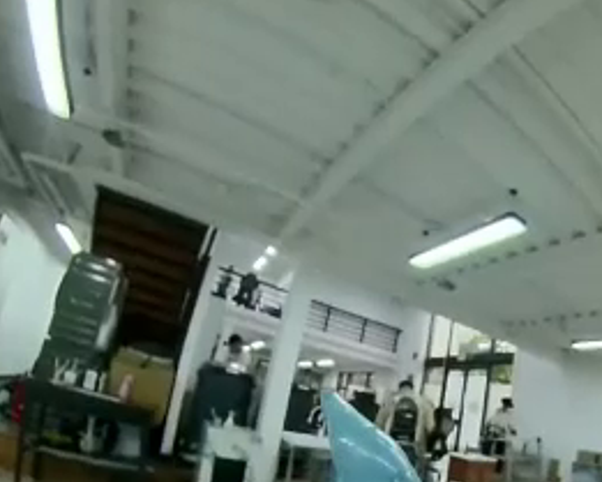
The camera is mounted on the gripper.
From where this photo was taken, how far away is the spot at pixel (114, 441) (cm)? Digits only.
285.6
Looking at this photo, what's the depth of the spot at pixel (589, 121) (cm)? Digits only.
154.4
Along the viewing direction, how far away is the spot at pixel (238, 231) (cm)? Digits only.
383.5
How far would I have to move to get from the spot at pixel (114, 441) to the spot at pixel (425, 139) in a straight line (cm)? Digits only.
359.7
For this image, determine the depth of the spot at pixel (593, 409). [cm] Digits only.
398.9
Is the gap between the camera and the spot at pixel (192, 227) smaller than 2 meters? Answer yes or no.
No
